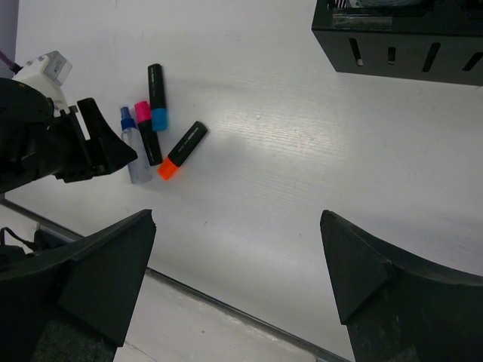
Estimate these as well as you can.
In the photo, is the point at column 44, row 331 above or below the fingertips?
The point at column 44, row 331 appears below the fingertips in the photo.
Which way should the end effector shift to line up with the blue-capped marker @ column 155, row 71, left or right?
Looks like left.
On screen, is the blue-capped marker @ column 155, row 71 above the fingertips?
Yes.
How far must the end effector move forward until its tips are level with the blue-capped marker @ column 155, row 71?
Estimated 13.6 inches.
